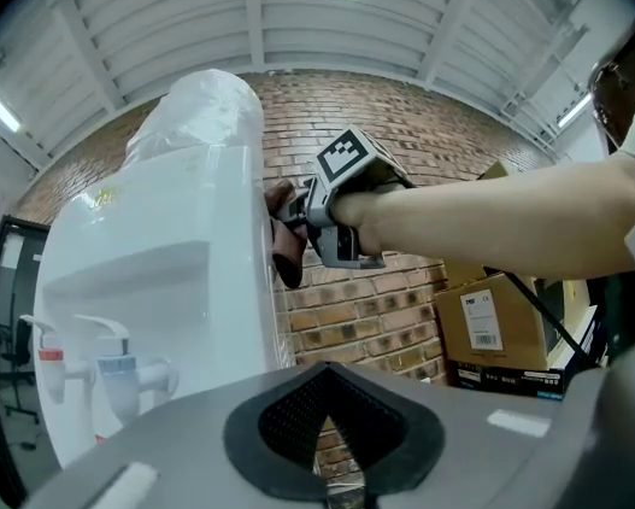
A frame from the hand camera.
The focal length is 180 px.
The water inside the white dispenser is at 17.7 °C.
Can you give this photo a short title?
Reaching beside a water dispenser
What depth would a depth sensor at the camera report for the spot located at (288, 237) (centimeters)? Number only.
26.3
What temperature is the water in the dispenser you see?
17.7 °C
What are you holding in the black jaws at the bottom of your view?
Nothing
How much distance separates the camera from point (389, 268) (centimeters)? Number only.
56.6
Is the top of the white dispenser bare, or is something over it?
It has whitish, see-through plastic over it.
